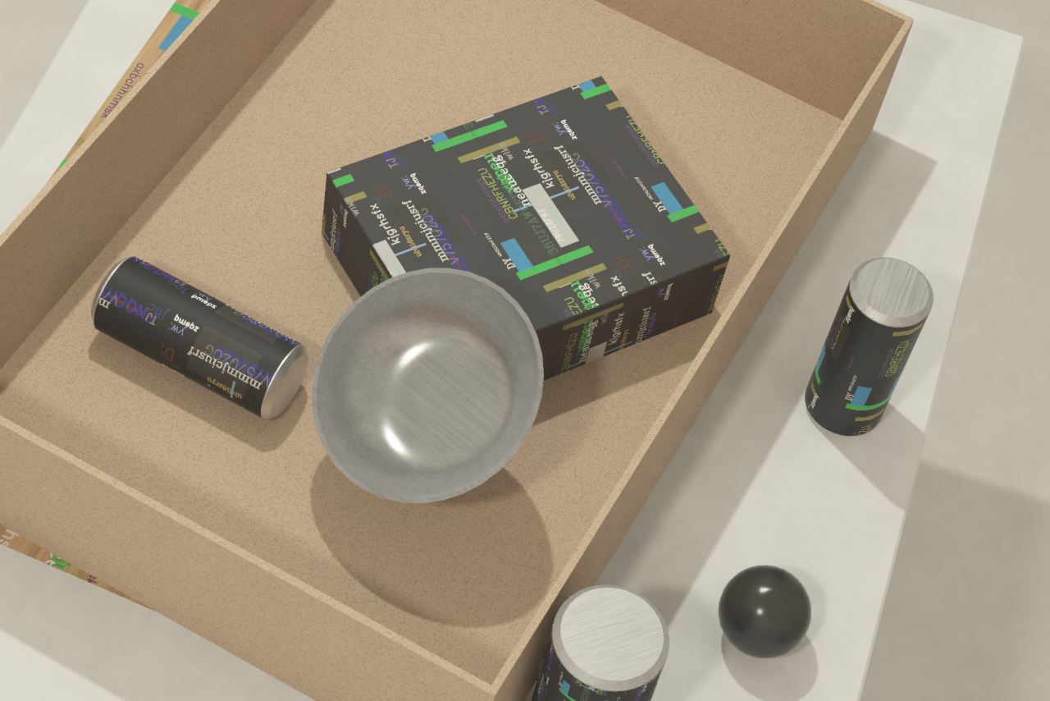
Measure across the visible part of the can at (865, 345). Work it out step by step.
True size: about 5.2 cm
Edge pixels: (830, 329), (905, 364)
Size in the image = sqrt((905 - 830)^2 + (364 - 329)^2) = 83 px
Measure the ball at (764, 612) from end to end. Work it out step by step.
True size: about 5.6 cm
Edge pixels: (764, 565), (764, 657)
Size in the image = 657 - 565 = 92 px
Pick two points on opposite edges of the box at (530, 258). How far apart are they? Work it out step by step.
True size: about 18.0 cm
Edge pixels: (481, 118), (569, 369)
Size in the image = sqrt((569 - 481)^2 + (369 - 118)^2) = 266 px
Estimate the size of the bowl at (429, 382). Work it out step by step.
True size: about 14.6 cm
Edge pixels: (341, 471), (513, 299)
Size in the image = sqrt((513 - 341)^2 + (471 - 299)^2) = 243 px
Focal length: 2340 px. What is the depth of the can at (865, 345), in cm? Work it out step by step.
Depth = focal length * true size / size in the image = 2340 * 5.2 / 83 = 146.6 cm
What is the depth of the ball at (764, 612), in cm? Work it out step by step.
Depth = focal length * true size / size in the image = 2340 * 5.6 / 92 = 142.4 cm
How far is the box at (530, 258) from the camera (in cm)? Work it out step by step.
Depth = focal length * true size / size in the image = 2340 * 18.0 / 266 = 158.3 cm
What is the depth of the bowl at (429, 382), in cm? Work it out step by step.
Depth = focal length * true size / size in the image = 2340 * 14.6 / 243 = 140.6 cm
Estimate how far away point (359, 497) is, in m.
1.466
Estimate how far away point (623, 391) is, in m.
1.537
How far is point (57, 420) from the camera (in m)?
1.471
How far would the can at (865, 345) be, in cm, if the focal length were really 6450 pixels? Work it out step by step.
Depth = focal length * true size / size in the image = 6450 * 5.2 / 83 = 404.1 cm
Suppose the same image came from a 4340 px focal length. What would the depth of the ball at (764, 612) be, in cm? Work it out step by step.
Depth = focal length * true size / size in the image = 4340 * 5.6 / 92 = 264.2 cm
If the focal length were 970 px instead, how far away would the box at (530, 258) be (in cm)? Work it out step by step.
Depth = focal length * true size / size in the image = 970 * 18.0 / 266 = 65.6 cm
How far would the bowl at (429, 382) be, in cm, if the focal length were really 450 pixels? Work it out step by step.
Depth = focal length * true size / size in the image = 450 * 14.6 / 243 = 27.0 cm
